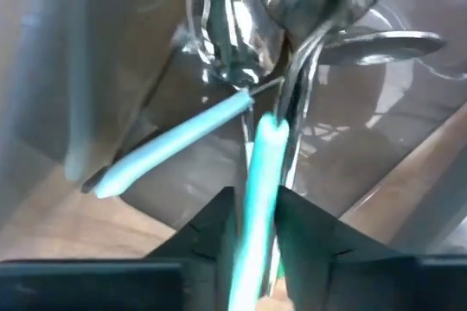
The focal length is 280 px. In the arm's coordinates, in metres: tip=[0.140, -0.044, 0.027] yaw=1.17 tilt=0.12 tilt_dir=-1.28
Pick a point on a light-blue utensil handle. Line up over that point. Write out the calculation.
Light-blue utensil handle: pixel (256, 174)
Where the gripper would land: (259, 201)
Error right in the picture ≈ -0.002 m
Error up in the picture ≈ 0.015 m
Picture right, in the arm's axes = (cos(yaw), sin(yaw)) = (cos(1.17), sin(1.17)) = (0.390, 0.921)
Picture up, in the arm's axes = (-sin(yaw), cos(yaw)) = (-0.921, 0.390)
Move = error right · picture right + error up · picture up = -0.002 · (0.390, 0.921) + 0.015 · (-0.921, 0.390) = (-0.015, 0.004) m
New position = tip + move = (0.140, -0.044) + (-0.015, 0.004) = (0.125, -0.040) m
Length of the move = √((-0.015)² + 0.004²) = 0.016 m
Already lined up (within 0.02 m)? 0.016 < 0.02, so yes
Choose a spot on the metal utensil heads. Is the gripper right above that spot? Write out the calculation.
Metal utensil heads: pixel (243, 35)
Where the gripper would land: (259, 201)
Error right in the picture ≈ -0.009 m
Error up in the picture ≈ 0.059 m
Picture right, in the arm's axes = (cos(yaw), sin(yaw)) = (cos(1.17), sin(1.17)) = (0.390, 0.921)
Picture up, in the arm's axes = (-sin(yaw), cos(yaw)) = (-0.921, 0.390)
Move = error right · picture right + error up · picture up = -0.009 · (0.390, 0.921) + 0.059 · (-0.921, 0.390) = (-0.058, 0.015) m
New position = tip + move = (0.140, -0.044) + (-0.058, 0.015) = (0.082, -0.029) m
Length of the move = √((-0.058)² + 0.015²) = 0.060 m
Lined up (within 0.02 m)? 0.060 ≥ 0.02, so no
